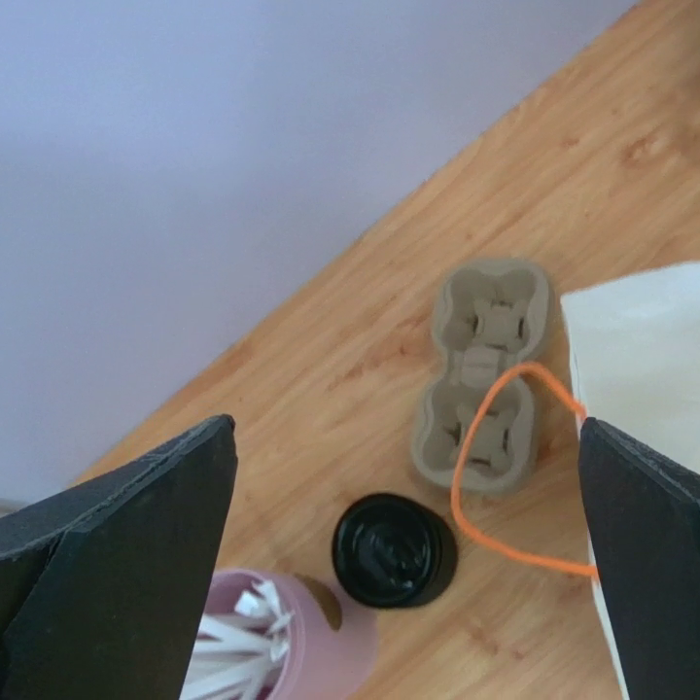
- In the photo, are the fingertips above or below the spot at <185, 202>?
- Below.
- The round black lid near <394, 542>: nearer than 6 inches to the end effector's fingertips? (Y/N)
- N.
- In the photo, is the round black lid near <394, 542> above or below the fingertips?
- Below.
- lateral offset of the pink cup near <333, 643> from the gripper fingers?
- Left: 2.3 inches.
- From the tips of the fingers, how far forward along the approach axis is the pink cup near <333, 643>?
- About 2.4 inches.
